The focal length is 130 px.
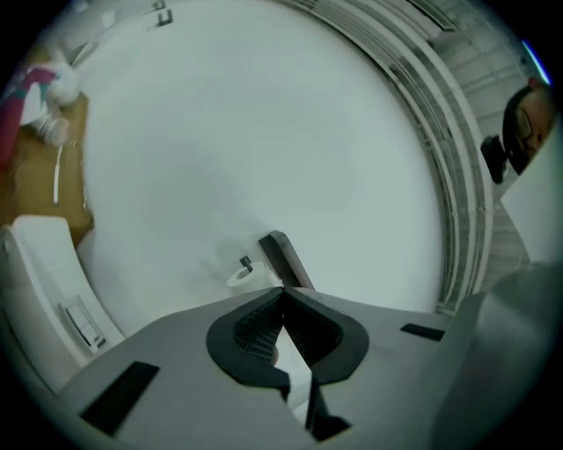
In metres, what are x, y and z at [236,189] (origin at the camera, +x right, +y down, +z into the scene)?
(-0.109, -0.080, 0.301)

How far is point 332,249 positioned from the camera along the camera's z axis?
377mm

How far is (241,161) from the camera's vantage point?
303 millimetres

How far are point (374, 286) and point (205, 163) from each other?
0.710 meters

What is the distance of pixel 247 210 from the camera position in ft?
1.013

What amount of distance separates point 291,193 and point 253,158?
13.2 centimetres

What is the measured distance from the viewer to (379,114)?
0.514 metres

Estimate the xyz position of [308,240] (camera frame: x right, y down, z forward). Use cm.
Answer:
(7.1, 4.7, 35.4)

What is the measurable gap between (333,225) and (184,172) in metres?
0.422

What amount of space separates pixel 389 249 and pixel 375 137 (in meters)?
0.502

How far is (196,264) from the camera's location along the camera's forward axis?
27.5cm

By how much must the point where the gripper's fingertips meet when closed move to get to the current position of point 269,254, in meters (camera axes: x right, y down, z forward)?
(-0.038, 0.023, 0.207)

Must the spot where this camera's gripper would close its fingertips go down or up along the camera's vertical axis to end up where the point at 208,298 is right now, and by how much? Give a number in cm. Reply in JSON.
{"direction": "down", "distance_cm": 13.5}

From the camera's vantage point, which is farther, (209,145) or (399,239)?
(399,239)

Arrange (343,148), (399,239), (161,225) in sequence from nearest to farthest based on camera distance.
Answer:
(161,225) → (343,148) → (399,239)

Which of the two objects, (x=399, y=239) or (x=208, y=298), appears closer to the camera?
(x=208, y=298)

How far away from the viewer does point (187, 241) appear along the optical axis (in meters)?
0.270

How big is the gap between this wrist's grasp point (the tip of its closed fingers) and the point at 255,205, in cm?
23.7

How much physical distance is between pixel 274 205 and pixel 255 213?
0.050 meters

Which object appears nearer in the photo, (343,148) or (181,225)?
(181,225)

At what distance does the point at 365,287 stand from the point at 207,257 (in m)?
0.541

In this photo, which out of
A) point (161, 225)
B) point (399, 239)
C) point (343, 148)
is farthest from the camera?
point (399, 239)

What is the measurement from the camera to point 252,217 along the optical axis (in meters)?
0.312

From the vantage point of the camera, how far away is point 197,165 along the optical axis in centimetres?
27.3

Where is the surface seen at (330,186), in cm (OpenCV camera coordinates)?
(14.3, -10.7, 37.3)

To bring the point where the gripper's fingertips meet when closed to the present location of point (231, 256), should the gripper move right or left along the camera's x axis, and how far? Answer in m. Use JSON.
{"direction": "left", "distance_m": 0.127}

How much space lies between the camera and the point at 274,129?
325mm
